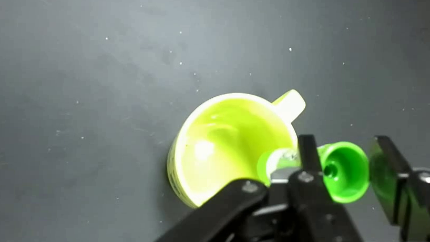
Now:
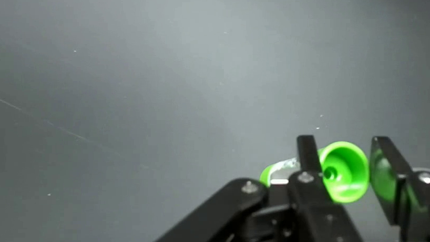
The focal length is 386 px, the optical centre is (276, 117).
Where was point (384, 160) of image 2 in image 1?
on the gripper
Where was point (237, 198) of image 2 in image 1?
on the gripper
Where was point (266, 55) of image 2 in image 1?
out of view
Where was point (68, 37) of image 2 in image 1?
out of view
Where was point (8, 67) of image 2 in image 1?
out of view
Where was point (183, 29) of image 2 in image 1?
out of view
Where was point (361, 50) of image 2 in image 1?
out of view
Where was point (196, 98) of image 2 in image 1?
out of view
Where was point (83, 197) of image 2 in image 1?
out of view
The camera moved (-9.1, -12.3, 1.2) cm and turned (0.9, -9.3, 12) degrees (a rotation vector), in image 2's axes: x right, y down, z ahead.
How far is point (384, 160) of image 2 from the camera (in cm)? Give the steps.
Same point in image 1: it moves with the camera, so can't triangulate
Depth: about 15.1 cm
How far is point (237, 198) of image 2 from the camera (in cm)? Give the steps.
Same point in image 1: it moves with the camera, so can't triangulate
Depth: about 11.3 cm
